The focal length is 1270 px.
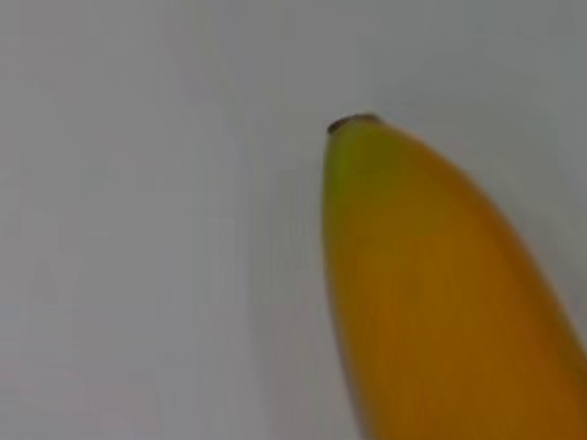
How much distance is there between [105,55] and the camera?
0.251 metres

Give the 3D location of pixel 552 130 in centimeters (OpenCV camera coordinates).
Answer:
(4.8, -1.7, 23.7)

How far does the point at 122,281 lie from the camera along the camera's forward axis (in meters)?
0.234

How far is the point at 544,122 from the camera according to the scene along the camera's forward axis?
23.8 centimetres

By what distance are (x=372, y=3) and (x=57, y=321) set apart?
8.6 centimetres

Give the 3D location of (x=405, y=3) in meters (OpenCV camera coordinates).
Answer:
(0.022, -0.043, 0.250)

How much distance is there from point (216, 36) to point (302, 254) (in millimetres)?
49

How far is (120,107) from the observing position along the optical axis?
0.246 m

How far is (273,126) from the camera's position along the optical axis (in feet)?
0.795

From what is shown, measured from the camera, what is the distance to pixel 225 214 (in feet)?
0.776

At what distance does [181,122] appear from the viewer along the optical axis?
0.244 metres

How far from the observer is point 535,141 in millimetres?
237

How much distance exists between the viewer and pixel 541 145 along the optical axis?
0.776 feet

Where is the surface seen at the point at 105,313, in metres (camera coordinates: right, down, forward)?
(-0.034, 0.017, 0.232)
